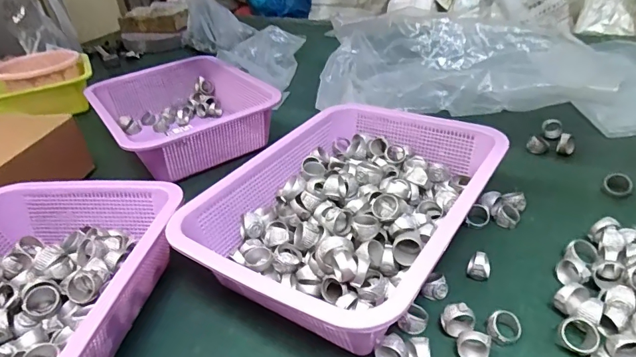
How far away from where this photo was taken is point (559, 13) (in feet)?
4.695

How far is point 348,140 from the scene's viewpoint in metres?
0.551

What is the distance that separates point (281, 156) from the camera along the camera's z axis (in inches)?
19.33

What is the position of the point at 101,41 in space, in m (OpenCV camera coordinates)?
(-0.566, -0.358, 1.152)

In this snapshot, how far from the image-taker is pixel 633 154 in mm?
536

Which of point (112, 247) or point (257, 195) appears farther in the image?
point (257, 195)

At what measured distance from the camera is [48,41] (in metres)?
1.018

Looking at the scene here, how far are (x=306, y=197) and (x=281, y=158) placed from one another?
7.6 cm

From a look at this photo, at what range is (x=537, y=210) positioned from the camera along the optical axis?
1.560ft

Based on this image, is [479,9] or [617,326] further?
[479,9]

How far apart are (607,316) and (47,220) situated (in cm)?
52.2

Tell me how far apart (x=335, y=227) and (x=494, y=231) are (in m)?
0.170

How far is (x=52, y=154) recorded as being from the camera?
0.556 metres

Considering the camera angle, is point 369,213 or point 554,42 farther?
point 554,42

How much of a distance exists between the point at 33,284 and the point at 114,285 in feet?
0.340

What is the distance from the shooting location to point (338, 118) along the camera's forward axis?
0.540 meters

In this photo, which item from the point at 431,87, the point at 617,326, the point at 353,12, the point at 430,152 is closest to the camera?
the point at 617,326

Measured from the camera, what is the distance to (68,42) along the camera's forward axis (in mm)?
1099

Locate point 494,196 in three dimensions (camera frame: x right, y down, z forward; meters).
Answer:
(0.186, 0.019, 0.464)

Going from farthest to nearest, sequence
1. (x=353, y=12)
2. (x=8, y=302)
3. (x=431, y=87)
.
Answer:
(x=353, y=12)
(x=431, y=87)
(x=8, y=302)

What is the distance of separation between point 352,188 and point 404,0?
4.560ft

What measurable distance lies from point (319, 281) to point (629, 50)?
73.8cm

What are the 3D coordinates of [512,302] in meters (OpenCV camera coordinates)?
(0.166, 0.106, 0.376)
